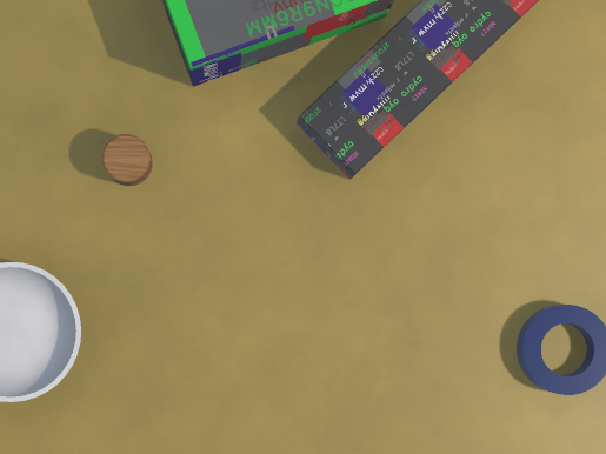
Could you estimate how far the box @ [440, 38] is from the camera? Answer: 866 mm
Could you estimate how far the cylinder @ [127, 160] is from the camera? Answer: 856 mm
Could you estimate how far the point at [284, 295] is from the camera? Answer: 889 mm
